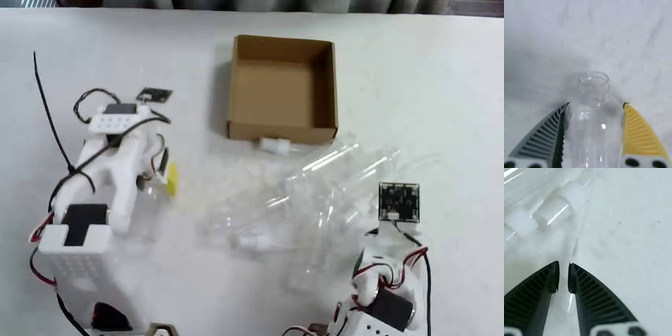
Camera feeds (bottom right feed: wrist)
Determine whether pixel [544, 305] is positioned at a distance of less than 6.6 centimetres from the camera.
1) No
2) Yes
1
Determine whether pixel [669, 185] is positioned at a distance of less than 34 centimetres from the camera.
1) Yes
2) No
1
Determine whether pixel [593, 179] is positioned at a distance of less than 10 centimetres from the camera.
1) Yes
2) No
2
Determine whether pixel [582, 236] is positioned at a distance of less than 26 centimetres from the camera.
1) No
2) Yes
2
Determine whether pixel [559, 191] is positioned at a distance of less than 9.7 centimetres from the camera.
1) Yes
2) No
2
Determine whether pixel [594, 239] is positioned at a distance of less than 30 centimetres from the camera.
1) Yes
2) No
1
